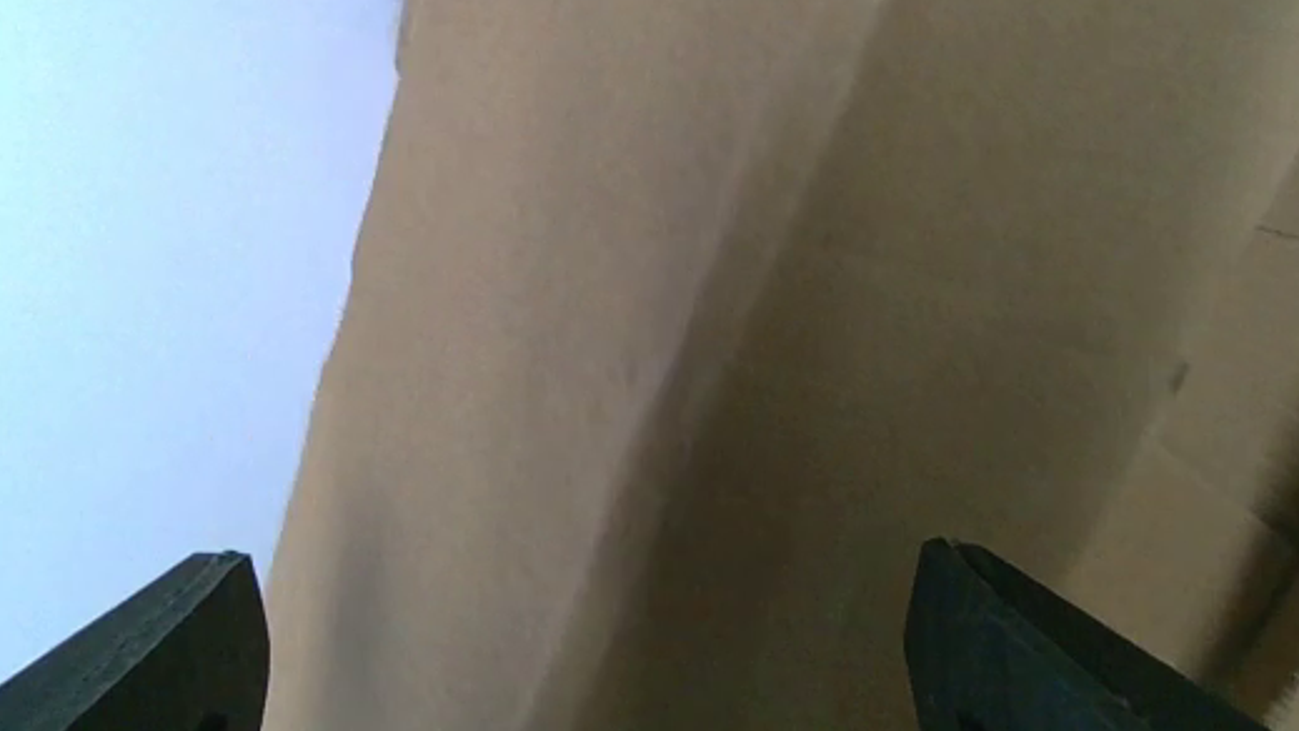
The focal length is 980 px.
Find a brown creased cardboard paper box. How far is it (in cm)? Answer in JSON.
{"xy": [819, 196], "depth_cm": 7.8}
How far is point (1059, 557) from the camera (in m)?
0.11
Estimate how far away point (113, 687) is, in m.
0.07
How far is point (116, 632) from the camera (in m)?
0.07
